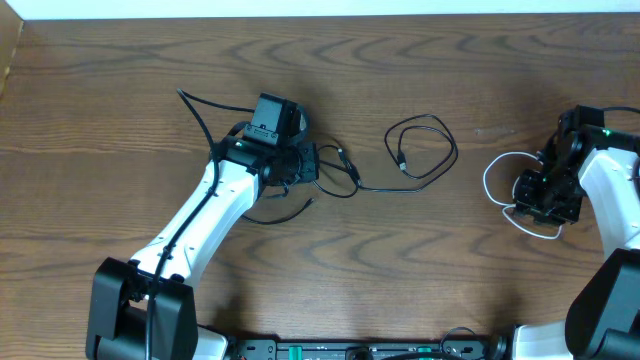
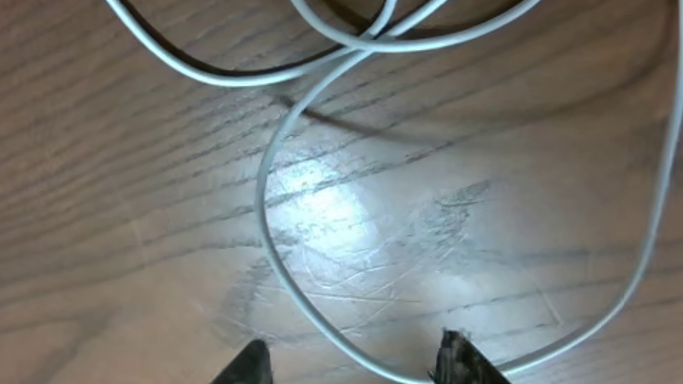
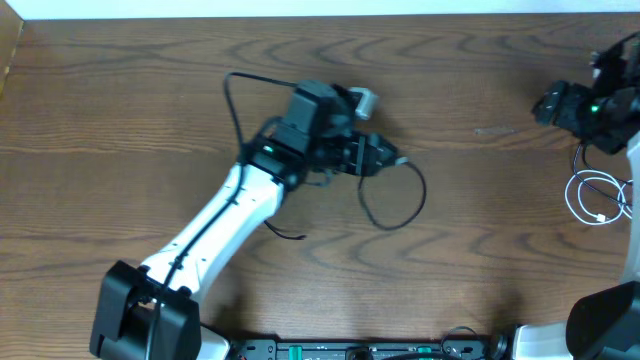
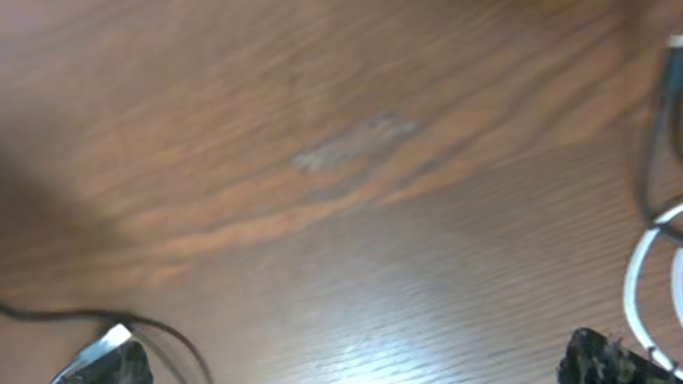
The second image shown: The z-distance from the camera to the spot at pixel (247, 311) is 18.8 centimeters.
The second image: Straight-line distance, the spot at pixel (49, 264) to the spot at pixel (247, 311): 7.9 centimeters.
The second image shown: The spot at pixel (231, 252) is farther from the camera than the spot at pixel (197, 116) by 2.5 centimeters.
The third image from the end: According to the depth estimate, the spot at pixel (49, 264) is 18.0 centimeters from the camera.
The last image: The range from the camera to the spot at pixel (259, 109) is 32.5 centimeters.
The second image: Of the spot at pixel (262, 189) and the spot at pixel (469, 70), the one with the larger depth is the spot at pixel (262, 189).
